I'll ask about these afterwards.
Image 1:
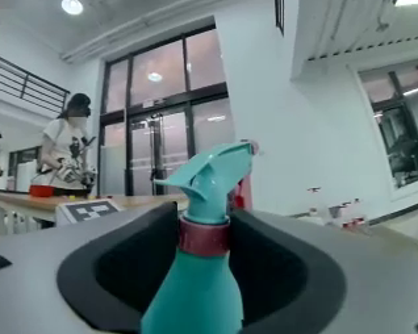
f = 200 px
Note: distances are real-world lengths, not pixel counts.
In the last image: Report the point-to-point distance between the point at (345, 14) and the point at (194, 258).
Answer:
around 326 cm
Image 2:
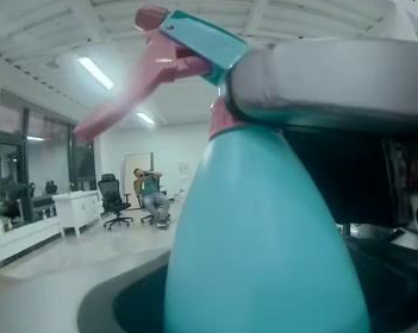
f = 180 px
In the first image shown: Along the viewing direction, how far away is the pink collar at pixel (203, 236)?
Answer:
around 11 cm
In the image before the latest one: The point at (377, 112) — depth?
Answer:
around 273 cm
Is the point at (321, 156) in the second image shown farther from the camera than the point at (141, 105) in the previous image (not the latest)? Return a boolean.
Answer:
false
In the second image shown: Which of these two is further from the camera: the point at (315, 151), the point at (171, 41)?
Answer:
the point at (171, 41)
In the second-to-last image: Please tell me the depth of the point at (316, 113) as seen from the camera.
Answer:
around 290 cm
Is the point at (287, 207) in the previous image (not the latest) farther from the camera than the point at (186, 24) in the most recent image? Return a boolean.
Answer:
true
